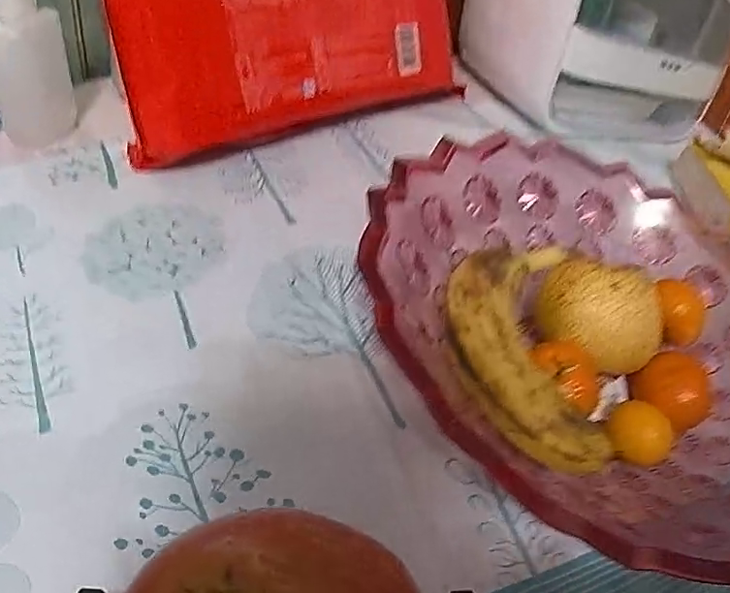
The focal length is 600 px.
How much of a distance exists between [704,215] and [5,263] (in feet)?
1.81

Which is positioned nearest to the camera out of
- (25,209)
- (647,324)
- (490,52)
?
(647,324)

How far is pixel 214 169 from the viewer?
405 mm

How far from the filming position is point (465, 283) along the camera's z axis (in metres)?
0.28

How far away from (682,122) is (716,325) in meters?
0.35

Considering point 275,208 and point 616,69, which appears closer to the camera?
point 275,208

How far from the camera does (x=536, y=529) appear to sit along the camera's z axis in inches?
10.03

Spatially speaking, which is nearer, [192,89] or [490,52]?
[192,89]

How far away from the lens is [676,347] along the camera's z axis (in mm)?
335

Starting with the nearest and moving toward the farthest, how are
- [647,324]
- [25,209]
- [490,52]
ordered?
1. [647,324]
2. [25,209]
3. [490,52]

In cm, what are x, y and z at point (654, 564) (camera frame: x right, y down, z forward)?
(10.8, 8.7, 18.1)

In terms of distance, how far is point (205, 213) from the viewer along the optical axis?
1.213 ft

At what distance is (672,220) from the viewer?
0.36 m

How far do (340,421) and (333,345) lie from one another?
1.81 inches

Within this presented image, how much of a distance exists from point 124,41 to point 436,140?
25.0 cm

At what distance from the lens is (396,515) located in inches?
9.77

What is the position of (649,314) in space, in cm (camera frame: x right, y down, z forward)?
(14.7, 0.1, 28.6)

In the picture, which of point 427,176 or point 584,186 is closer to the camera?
point 427,176

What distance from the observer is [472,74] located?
1.928 feet

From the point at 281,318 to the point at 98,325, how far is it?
0.10 m

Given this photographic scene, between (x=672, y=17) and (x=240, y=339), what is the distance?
0.49m

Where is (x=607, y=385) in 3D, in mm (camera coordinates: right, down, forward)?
(139, 43, 319)

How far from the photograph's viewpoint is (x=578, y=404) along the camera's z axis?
266mm
